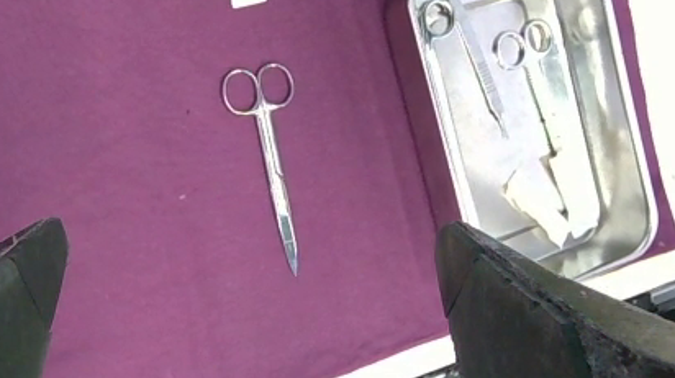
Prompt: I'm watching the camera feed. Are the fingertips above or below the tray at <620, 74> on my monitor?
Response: below

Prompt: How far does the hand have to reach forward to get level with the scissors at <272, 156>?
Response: approximately 7.4 inches

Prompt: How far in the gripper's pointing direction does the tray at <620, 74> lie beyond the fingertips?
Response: approximately 10.2 inches

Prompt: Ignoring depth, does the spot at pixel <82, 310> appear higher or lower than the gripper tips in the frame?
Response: lower

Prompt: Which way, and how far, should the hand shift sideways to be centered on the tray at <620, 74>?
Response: 10.4 inches right

